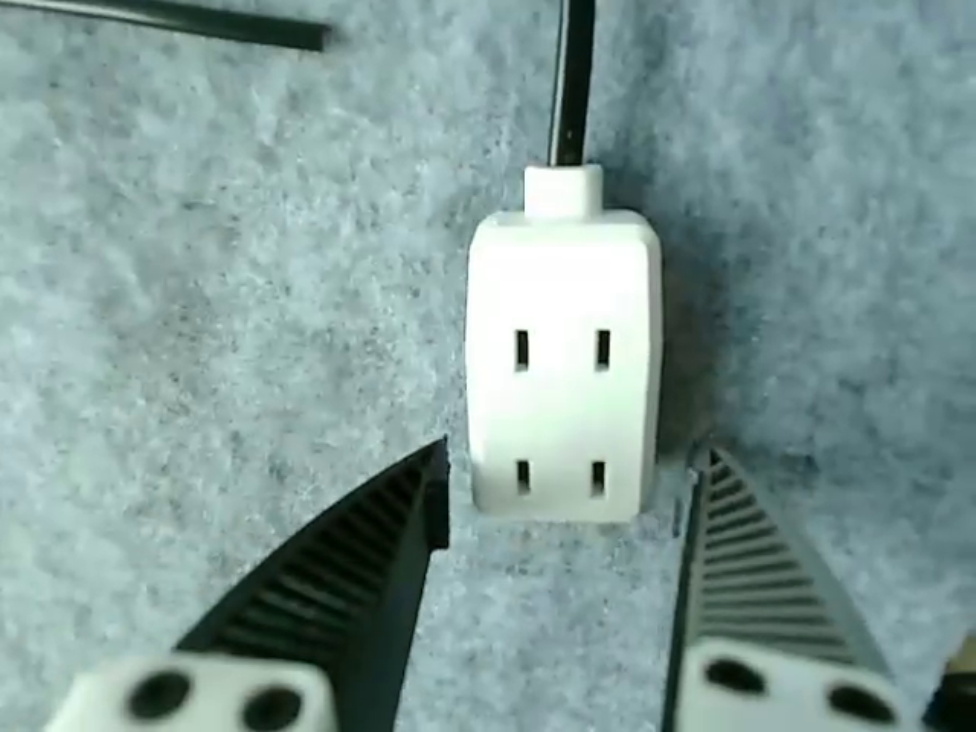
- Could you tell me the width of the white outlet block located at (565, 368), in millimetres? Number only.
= 30
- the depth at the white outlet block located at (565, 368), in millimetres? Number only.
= 105
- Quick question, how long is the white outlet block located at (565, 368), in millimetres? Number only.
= 56
